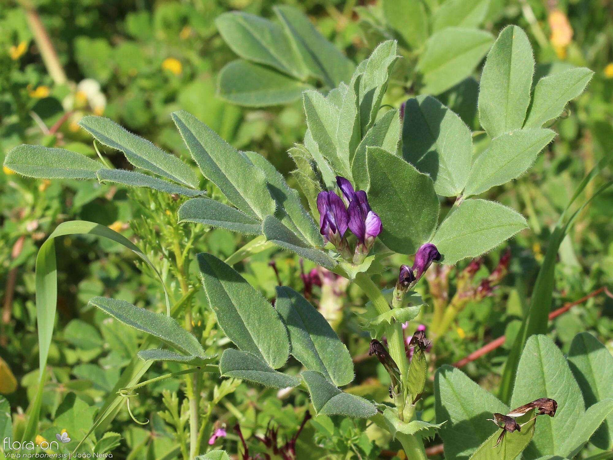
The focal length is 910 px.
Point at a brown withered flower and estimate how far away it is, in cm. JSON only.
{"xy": [537, 405], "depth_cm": 25.7}
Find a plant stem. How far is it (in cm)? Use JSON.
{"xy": [390, 328], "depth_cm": 26.9}
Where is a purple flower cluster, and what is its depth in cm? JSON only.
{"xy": [348, 219], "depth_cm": 25.5}
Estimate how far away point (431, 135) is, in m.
0.306
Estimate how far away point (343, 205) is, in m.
0.256
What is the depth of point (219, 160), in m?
0.272
